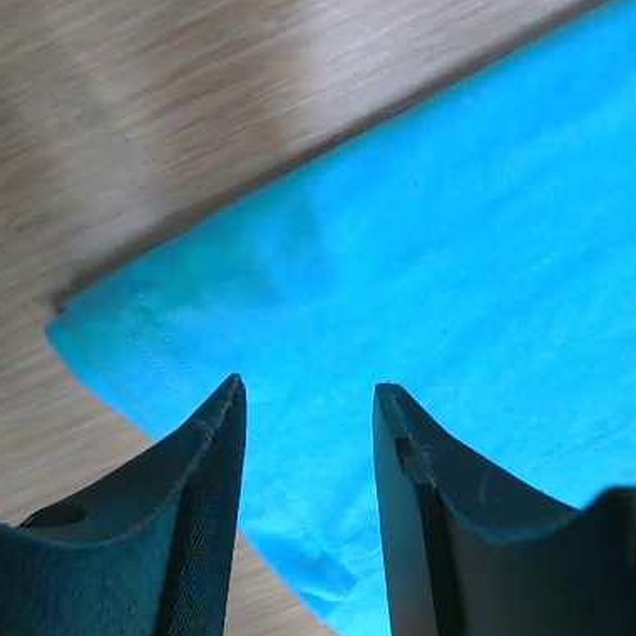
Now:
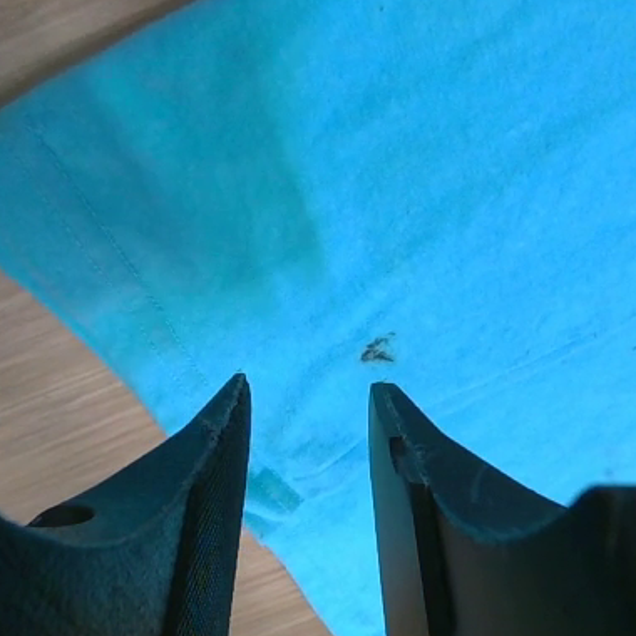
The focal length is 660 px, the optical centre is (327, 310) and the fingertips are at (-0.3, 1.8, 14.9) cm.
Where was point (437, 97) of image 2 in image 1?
[466, 244]
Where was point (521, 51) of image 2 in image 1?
[538, 204]
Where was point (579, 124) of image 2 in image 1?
[593, 256]
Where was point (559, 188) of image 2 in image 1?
[579, 308]
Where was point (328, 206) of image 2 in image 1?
[376, 334]
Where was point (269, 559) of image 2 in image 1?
[325, 631]
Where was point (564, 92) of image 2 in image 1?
[578, 233]
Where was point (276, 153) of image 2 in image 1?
[331, 296]
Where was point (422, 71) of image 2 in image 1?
[453, 225]
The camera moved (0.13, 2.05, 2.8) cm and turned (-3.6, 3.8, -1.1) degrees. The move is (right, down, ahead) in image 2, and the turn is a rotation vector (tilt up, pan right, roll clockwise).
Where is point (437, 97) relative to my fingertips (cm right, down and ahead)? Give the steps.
Same point in image 1: (466, 244)
Lens distortion: small
Without the rotation = (466, 244) rotated by (3.6, -3.8, 1.1) degrees = (423, 205)
Parallax in y = 205 − 97 = 108 px
Pixels from centre = 205 − 310 = -105 px
Depth = (focal length × move down − pixels from centre × move ahead) ÷ parallax = (660 × 2.05 − (-105) × 2.8) ÷ 108 = (1353 − (-294)) ÷ 108 = 1647 ÷ 108 = 15.2 cm
Right of the camera = (x − centre x) × depth ÷ focal length = (437 − 327) × 15.2 ÷ 660 = 2.5 cm
Down from the camera = (y − centre y) × depth ÷ focal length = (97 − 310) × 15.2 ÷ 660 = -4.9 cm
Offset = (right, down, depth) − fingertips = (2.5, -4.9, 15.2) − (-0.3, 1.8, 14.9) = (2.8, -6.7, 0.3) cm
Is that point where the fingertips would close? no
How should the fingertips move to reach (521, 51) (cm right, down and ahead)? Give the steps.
Same point in image 1: (538, 204)
Lens distortion: small
Without the rotation = (538, 204) rotated by (3.6, -3.8, 1.1) degrees = (495, 167)
Parallax in y = 167 − 51 = 116 px
Pixels from centre = 167 − 310 = -143 px
Depth = (focal length × move down − pixels from centre × move ahead) ÷ parallax = (660 × 2.05 − (-143) × 2.8) ÷ 116 = (1353 − (-400.4)) ÷ 116 = 1753.4 ÷ 116 = 15.1 cm
Right of the camera = (x − centre x) × depth ÷ focal length = (521 − 327) × 15.1 ÷ 660 = 4.4 cm
Down from the camera = (y − centre y) × depth ÷ focal length = (51 − 310) × 15.1 ÷ 660 = -5.9 cm
Offset = (right, down, depth) − fingertips = (4.4, -5.9, 15.1) − (-0.3, 1.8, 14.9) = (4.7, -7.7, 0.2) cm
Is that point where the fingertips would close? no
